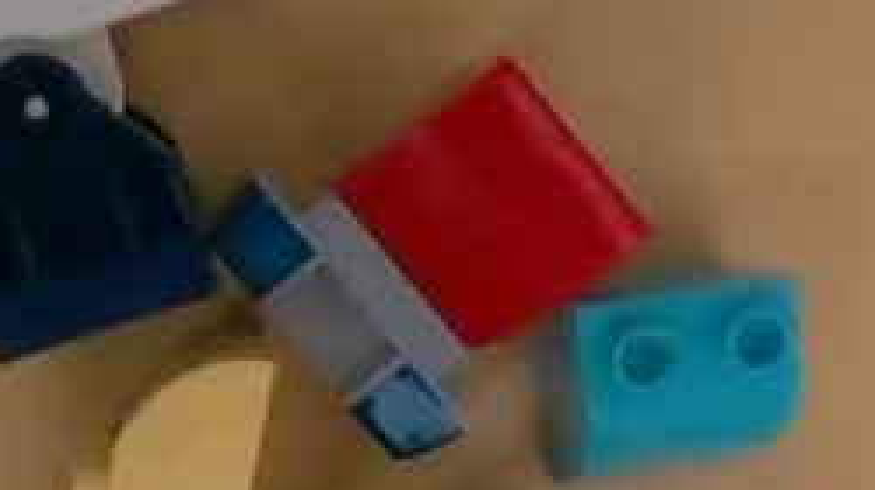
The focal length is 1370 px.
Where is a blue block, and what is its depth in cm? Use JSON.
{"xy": [659, 376], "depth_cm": 19.4}
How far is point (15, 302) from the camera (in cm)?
18.3
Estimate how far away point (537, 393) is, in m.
0.222
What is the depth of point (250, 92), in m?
0.215
